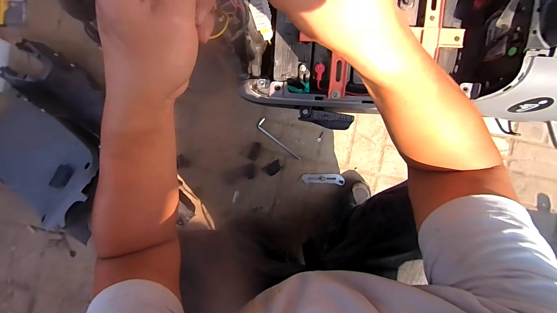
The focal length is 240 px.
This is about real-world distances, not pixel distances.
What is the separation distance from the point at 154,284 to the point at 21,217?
869 millimetres

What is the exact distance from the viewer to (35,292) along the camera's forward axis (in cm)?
75.9

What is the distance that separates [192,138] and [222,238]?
0.329 metres

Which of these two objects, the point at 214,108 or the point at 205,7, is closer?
the point at 205,7

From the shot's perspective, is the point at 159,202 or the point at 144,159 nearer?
the point at 144,159

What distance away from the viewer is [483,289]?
17.9cm

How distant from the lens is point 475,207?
0.721 feet

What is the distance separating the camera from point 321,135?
758 mm

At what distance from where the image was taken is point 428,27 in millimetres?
428

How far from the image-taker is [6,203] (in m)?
0.749

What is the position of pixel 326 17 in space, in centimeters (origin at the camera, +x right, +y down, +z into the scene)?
(2.9, -8.5, 14.5)

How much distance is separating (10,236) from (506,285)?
1176 millimetres

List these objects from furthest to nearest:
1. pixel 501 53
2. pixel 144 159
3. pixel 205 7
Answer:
pixel 501 53 > pixel 144 159 > pixel 205 7

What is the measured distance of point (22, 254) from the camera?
750 mm

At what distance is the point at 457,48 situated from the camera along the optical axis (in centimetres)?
43.3

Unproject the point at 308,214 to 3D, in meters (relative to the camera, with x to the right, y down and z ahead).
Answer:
(0.094, 0.183, 0.745)

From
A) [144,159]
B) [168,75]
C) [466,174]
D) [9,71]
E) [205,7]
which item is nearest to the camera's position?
[168,75]

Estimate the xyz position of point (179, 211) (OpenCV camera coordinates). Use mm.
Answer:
(-307, 172, 739)

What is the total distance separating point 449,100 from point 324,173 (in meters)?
0.542

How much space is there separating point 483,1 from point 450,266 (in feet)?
1.622

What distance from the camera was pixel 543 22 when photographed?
34.5 centimetres

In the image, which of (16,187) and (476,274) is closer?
(476,274)

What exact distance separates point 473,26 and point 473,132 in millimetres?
337
